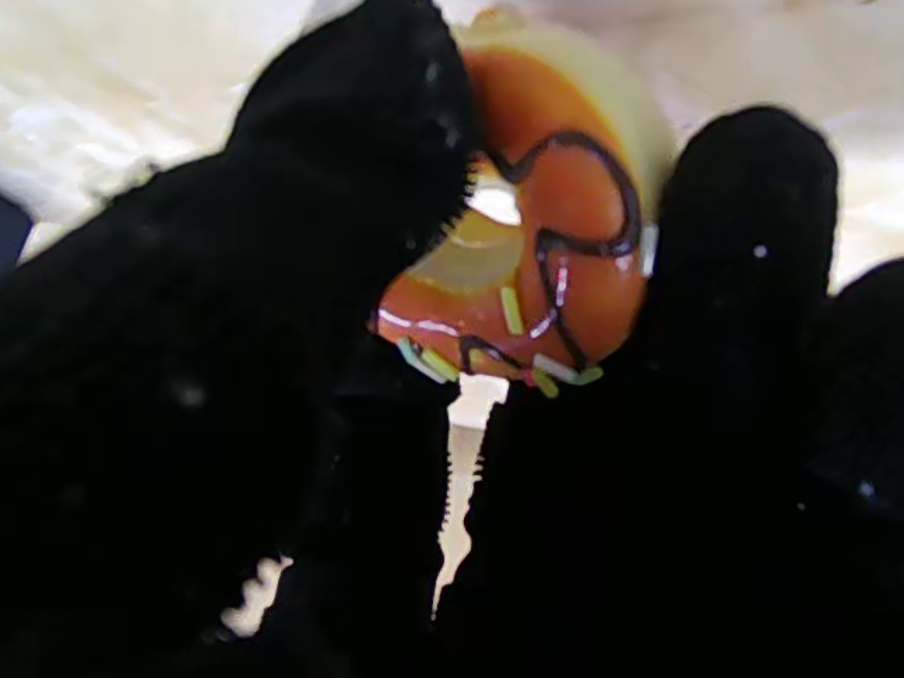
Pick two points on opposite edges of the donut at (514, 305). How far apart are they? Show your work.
Actual span ≈ 5.2 cm
Edge pixels: (491, 375), (585, 37)
Span in the image = √((585 - 491)² + (375 - 37)²) = 351 px
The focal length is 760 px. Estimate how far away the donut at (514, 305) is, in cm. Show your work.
Depth = focal length · actual span / span in the image = 760 · 5.2 / 351 = 11.3 cm
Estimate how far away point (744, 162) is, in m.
0.10
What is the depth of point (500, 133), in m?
0.11
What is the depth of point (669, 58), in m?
0.12
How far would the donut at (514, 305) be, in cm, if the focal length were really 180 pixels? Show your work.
Depth = focal length · actual span / span in the image = 180 · 5.2 / 351 = 2.7 cm
